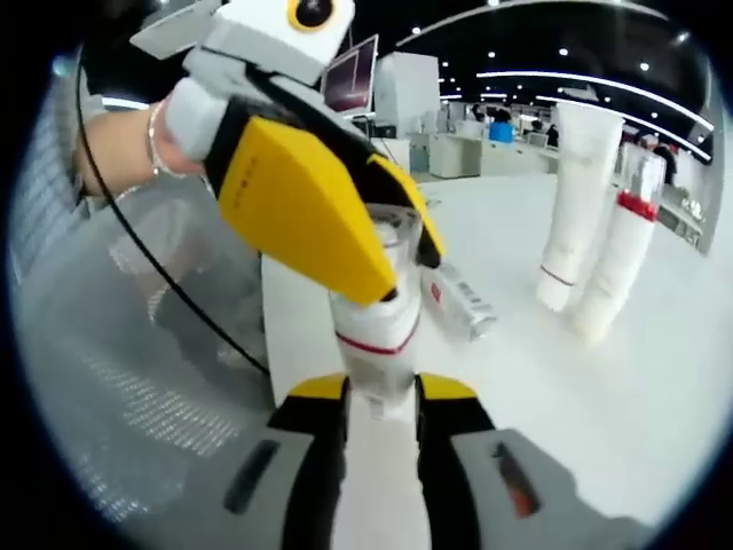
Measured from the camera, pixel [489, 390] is 14 centimetres away.
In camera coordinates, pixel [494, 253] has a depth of 28 centimetres.
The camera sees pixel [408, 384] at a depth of 11 centimetres.
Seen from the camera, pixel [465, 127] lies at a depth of 283 centimetres.
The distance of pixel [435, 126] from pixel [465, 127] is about 71 centimetres.
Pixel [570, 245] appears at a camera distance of 15 centimetres.
